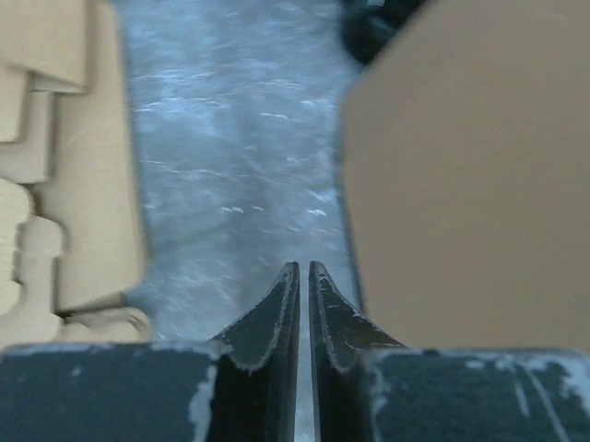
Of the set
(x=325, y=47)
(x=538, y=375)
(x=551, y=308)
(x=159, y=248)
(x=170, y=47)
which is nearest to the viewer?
(x=538, y=375)

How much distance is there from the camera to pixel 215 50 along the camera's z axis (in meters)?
0.284

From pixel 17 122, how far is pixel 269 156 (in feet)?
0.480

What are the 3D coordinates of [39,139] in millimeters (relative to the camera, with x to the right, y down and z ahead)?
(-125, -40, 198)

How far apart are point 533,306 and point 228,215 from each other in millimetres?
182

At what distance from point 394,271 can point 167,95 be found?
185 mm

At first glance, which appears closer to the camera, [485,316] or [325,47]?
[485,316]

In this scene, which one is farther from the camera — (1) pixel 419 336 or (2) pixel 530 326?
(1) pixel 419 336

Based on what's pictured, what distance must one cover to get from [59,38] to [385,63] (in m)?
0.181

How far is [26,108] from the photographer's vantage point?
19.6 centimetres

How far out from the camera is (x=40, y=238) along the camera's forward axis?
0.195 meters

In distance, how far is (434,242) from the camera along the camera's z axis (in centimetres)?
20.5

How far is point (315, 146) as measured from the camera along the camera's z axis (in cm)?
30.0

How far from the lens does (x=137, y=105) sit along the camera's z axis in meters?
0.255

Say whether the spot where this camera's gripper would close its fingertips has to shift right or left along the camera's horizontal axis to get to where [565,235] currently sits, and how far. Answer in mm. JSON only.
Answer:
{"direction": "right", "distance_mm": 94}

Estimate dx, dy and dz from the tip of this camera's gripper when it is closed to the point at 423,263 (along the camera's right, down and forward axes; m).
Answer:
(0.067, 0.004, 0.065)

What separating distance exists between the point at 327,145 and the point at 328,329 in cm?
23.5

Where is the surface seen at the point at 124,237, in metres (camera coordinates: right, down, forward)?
(-0.089, 0.008, 0.212)

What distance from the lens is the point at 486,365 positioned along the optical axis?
31 mm

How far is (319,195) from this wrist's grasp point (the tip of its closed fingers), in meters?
0.150

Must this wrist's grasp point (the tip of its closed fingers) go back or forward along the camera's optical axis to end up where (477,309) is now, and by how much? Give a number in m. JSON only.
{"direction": "forward", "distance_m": 0.028}

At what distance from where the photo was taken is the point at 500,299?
0.538 ft

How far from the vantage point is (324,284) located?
11.6cm

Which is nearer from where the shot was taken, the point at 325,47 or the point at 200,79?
the point at 200,79

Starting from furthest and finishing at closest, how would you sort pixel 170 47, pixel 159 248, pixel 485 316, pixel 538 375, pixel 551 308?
pixel 170 47 → pixel 159 248 → pixel 485 316 → pixel 551 308 → pixel 538 375

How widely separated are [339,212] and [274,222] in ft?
0.174

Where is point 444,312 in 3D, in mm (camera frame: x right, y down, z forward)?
(76, 46, 198)
